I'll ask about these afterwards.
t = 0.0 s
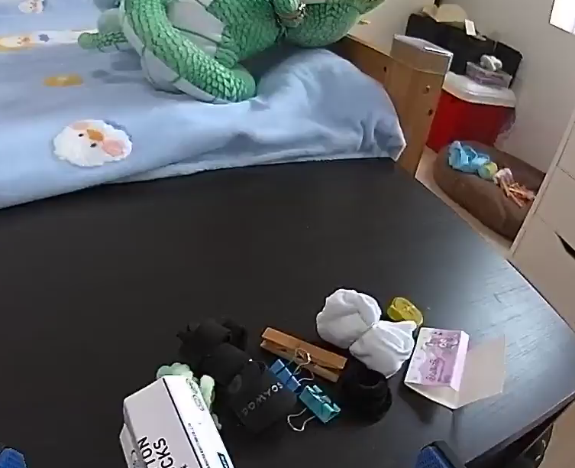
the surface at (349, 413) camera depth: 29.3 cm
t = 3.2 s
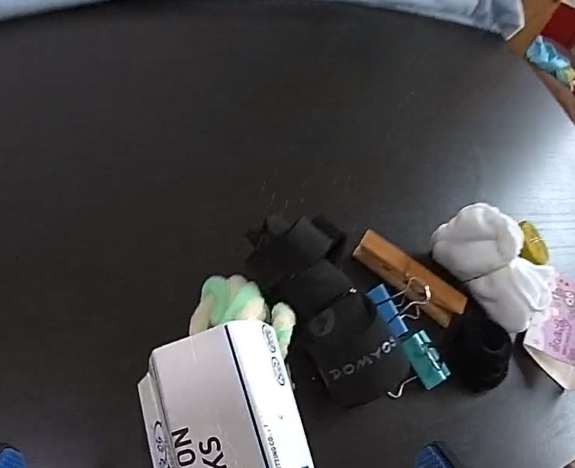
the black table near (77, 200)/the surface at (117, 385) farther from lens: the black table near (77, 200)
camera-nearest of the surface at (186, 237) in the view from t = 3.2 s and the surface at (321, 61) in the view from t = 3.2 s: the surface at (186, 237) in the view from t = 3.2 s
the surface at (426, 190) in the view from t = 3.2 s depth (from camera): 27.6 cm
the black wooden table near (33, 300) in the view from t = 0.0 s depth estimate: 32.2 cm
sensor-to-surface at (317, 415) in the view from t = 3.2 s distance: 18.4 cm
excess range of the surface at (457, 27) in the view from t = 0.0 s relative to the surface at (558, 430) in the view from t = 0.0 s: 80.6 cm
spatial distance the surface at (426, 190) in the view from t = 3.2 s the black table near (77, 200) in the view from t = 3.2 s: 19.5 cm
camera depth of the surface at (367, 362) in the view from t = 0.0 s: 31.5 cm
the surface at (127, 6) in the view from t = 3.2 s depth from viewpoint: 31.3 cm
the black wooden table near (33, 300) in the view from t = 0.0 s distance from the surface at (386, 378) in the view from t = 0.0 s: 26.9 cm
